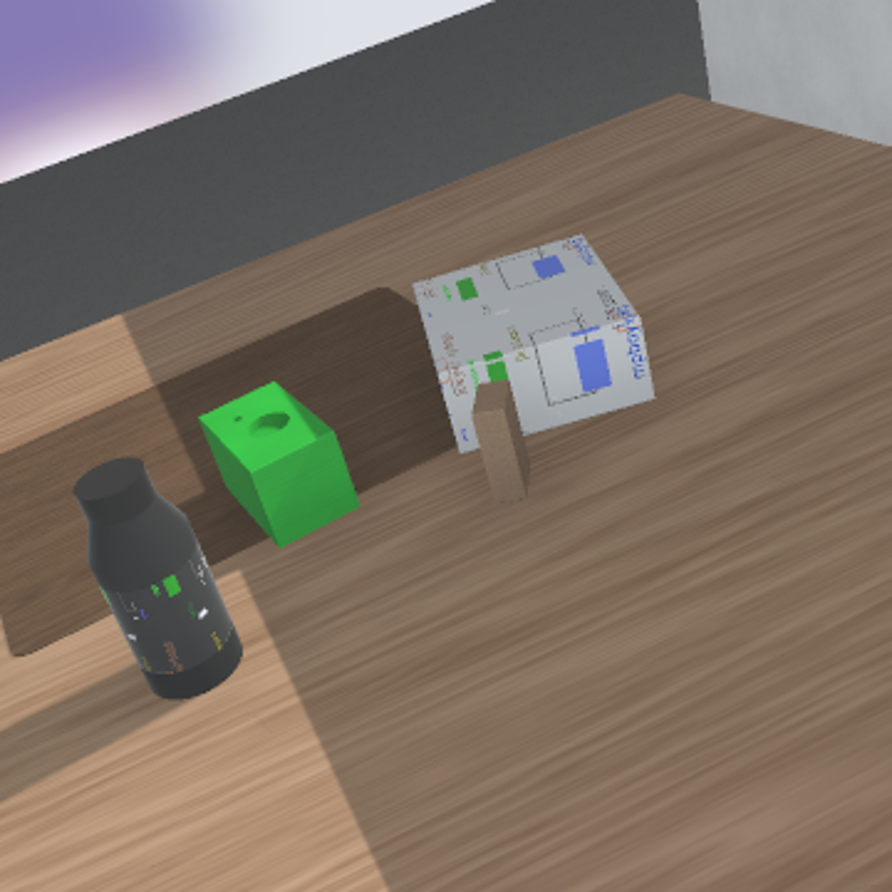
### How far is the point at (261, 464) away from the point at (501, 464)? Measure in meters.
0.114

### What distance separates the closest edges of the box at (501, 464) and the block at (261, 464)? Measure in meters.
0.070

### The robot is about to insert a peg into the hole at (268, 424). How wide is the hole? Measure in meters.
0.023

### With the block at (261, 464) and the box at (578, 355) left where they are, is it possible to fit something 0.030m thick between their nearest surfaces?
yes

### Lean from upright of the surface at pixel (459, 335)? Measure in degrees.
90

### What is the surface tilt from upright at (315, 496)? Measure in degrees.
0

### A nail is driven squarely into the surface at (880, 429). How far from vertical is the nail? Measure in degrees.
0

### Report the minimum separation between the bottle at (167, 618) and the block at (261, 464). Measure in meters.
0.059

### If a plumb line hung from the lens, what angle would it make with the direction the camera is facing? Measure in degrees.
60

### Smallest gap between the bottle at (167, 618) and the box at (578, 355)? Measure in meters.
0.154

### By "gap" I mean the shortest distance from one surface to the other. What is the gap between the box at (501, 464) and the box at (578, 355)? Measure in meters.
0.024

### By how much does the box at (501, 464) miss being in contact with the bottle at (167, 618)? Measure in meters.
0.136

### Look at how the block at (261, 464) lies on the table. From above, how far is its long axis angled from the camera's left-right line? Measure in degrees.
60

